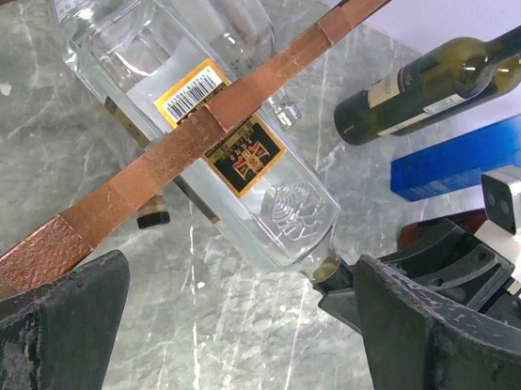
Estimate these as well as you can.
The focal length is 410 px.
**Is the wine bottle seen at [446, 77] on the gripper's right or left side?**
Right.

**How far away along the pointing direction is the wine bottle seen at [446, 77] from the gripper fingertips?**
345 mm.

